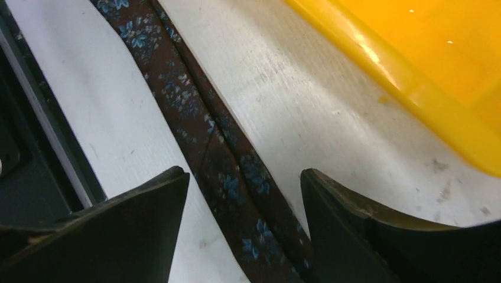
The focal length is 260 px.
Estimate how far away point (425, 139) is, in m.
0.141
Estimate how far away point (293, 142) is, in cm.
16.1
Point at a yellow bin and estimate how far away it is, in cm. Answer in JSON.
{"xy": [423, 43], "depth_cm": 13.6}
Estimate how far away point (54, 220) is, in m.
0.221
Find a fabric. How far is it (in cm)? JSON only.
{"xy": [265, 235], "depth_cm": 15.5}
